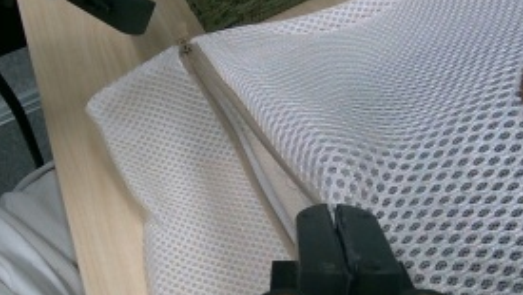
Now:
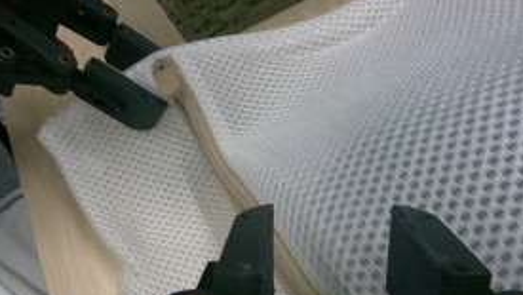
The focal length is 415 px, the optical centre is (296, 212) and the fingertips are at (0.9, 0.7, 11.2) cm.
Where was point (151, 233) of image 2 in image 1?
[174, 190]
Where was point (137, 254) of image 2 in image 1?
[162, 207]
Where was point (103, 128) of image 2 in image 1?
[138, 103]
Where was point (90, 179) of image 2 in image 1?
[126, 146]
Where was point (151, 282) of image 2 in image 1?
[171, 231]
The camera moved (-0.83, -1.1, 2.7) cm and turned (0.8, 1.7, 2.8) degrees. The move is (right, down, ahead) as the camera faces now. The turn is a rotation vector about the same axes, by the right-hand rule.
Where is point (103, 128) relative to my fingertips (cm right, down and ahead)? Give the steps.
In image 1: (138, 103)
Lens distortion: small, but the shift is too small to rely on once the turn is undone
Depth by eye ≈ 22.5 cm
Right of the camera = (x - centre x) × depth / focal length = (103 - 296) × 22.5 / 415 = -10.5 cm
Down from the camera = (y - centre y) × depth / focal length = (128 - 212) × 22.5 / 415 = -4.6 cm
Offset = (right, down, depth) - fingertips = (-10.5, -4.6, 22.5) - (0.9, 0.7, 11.2) = (-11.4, -5.3, 11.3) cm
If I closed now, would that point be between the fingertips? no
